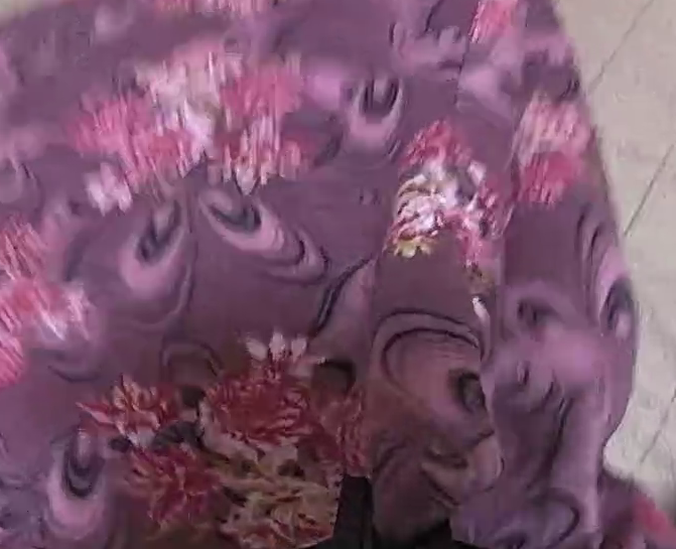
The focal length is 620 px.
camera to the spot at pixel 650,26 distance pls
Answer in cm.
20.3
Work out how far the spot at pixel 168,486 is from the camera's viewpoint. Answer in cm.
13.5
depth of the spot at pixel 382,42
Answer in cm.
17.1
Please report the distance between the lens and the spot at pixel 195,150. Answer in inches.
6.5
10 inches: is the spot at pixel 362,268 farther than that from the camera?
No.
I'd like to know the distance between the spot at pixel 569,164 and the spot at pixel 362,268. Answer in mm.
60
